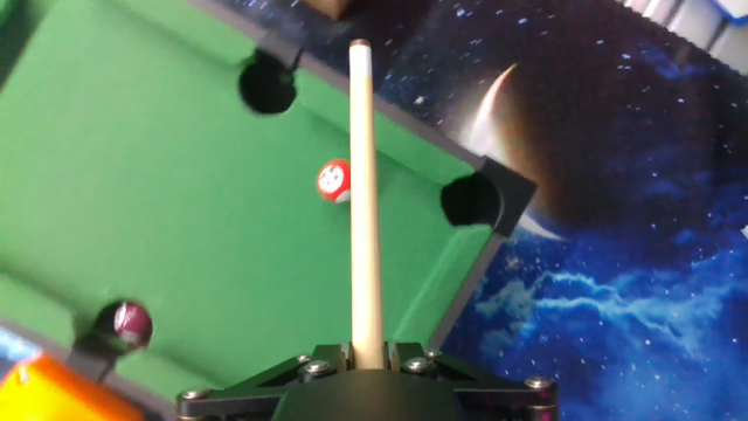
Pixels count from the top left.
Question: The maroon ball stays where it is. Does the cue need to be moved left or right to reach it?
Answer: Left.

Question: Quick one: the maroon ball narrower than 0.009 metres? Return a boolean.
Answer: False

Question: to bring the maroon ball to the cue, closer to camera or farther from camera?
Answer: Closer.

